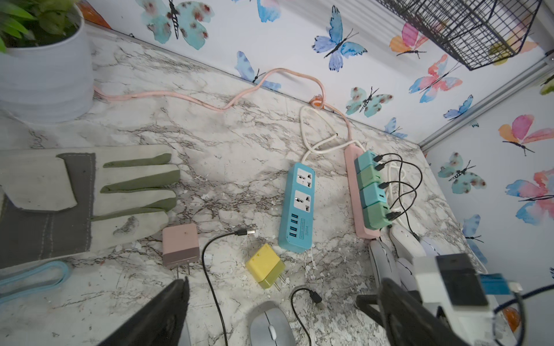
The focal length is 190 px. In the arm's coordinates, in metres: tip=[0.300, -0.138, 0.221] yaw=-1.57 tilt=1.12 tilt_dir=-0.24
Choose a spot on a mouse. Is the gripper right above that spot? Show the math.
Mouse: pixel (270, 327)
Where the gripper would land: (209, 305)
Error right in the picture ≈ 0.077 m
Error up in the picture ≈ -0.023 m
Picture right, in the arm's axes = (cos(yaw), sin(yaw)) = (cos(-1.57), sin(-1.57)) = (0.001, -1.000)
Picture up, in the arm's axes = (-sin(yaw), cos(yaw)) = (1.000, 0.001)
Move = error right × picture right + error up × picture up = 0.077 × (0.001, -1.000) + (-0.023) × (1.000, 0.001) = (-0.023, -0.077) m
New position = tip + move = (0.300, -0.138) + (-0.023, -0.077) = (0.277, -0.215) m
Length of the move = √((-0.023)² + (-0.077)²) = 0.080 m
Lined up (within 0.02 m)? 0.080 ≥ 0.02, so no
